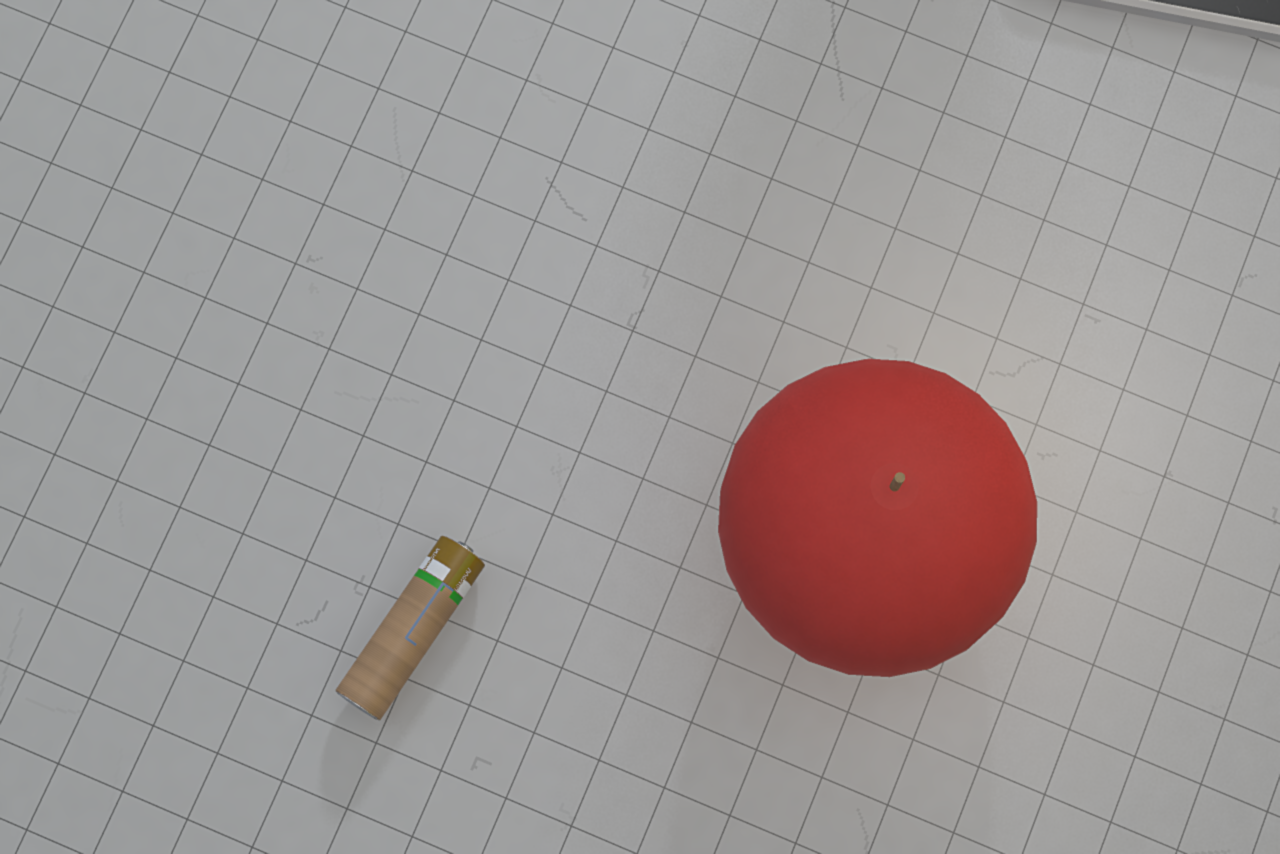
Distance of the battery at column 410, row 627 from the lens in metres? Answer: 0.636
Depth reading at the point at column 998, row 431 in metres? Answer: 0.603
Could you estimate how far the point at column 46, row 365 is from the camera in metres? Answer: 0.665
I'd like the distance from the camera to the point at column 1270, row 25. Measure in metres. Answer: 0.687
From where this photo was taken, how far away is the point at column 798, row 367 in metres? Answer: 0.669
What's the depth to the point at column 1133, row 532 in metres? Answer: 0.660
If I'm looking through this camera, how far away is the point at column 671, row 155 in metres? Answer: 0.682
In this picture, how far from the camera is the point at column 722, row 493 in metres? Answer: 0.616
